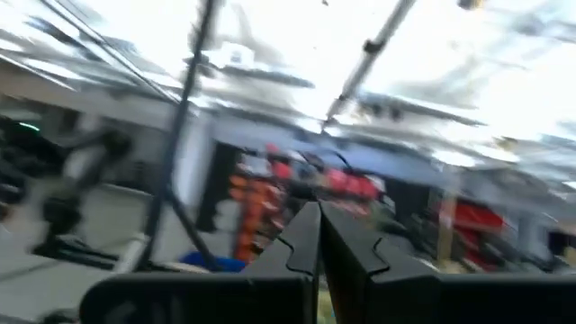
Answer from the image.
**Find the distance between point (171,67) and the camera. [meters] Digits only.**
3.959

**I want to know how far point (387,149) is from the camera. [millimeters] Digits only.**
4791

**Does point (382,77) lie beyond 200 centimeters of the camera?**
yes

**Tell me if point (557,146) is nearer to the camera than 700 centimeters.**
yes

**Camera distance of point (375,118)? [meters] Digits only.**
3.969

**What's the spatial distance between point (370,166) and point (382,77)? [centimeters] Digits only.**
185.0

